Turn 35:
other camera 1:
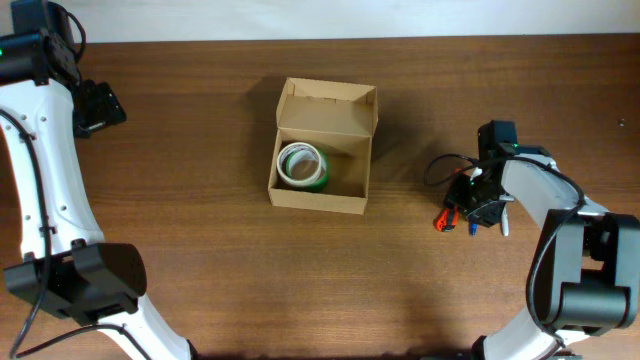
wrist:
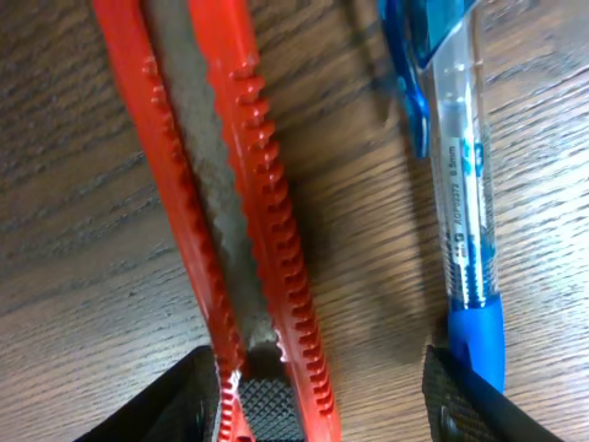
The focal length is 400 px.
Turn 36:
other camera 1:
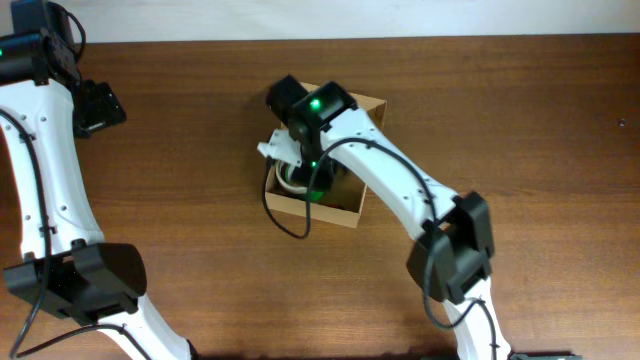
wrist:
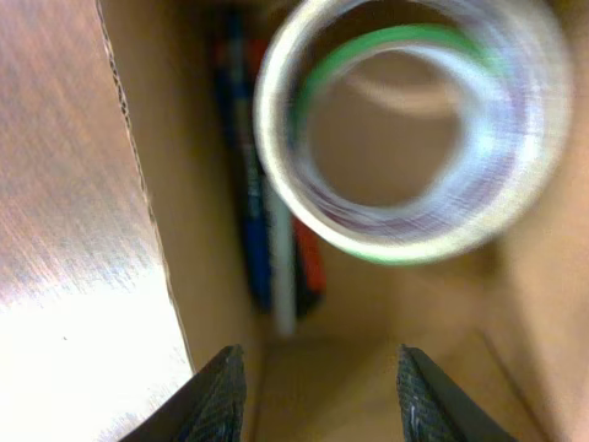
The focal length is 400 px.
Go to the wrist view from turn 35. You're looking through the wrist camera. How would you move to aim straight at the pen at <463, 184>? 1.0 inches right, 1.8 inches up
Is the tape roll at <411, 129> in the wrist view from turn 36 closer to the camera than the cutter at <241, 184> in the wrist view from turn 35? no
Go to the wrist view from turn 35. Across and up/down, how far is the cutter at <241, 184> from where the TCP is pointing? 0.6 inches left, 1.7 inches up
